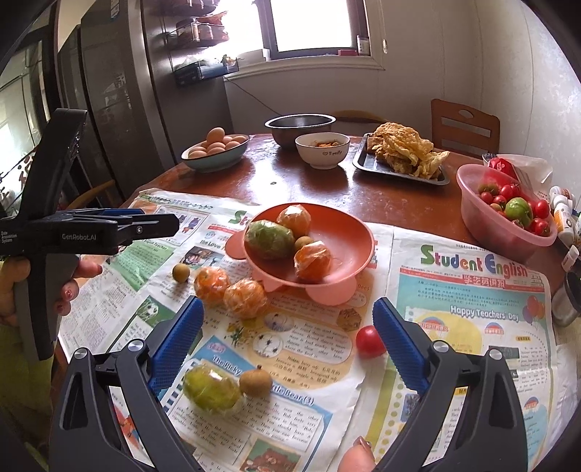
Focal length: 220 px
The distance from the orange bowl at (349, 232) to the cherry tomato at (369, 341) is six inches.
The image puts the spot at (299, 90) at a depth of forty inches.
The cherry tomato at (369, 341) is at a depth of six inches.
Measured in 3D, the distance from the wrapped yellow-green fruit at (212, 389) to the longan at (181, 272) is six inches.
The image puts the wrapped yellow-green fruit at (212, 389) at a depth of five inches.
